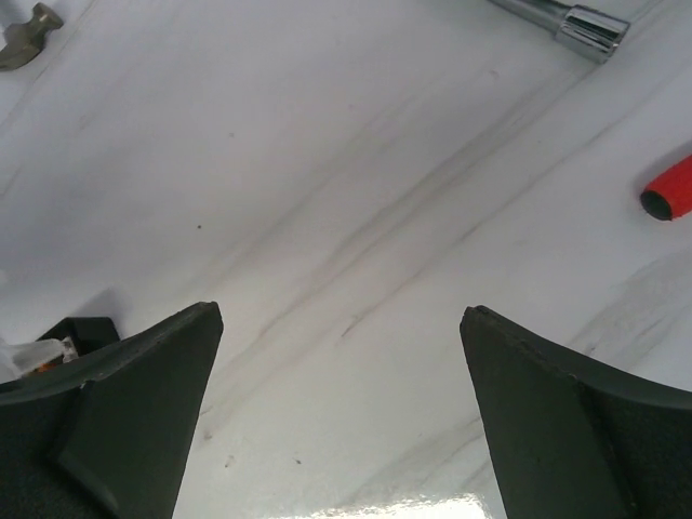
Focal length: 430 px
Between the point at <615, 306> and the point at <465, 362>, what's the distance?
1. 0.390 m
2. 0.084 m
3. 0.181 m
2. 0.084 m
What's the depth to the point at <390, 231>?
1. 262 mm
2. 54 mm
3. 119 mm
1. 262 mm
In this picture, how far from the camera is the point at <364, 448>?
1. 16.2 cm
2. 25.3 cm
2. 25.3 cm
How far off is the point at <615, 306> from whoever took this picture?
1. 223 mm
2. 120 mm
1. 223 mm
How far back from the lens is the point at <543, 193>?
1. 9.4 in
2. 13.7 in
1. 9.4 in
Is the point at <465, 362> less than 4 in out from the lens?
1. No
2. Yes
1. No
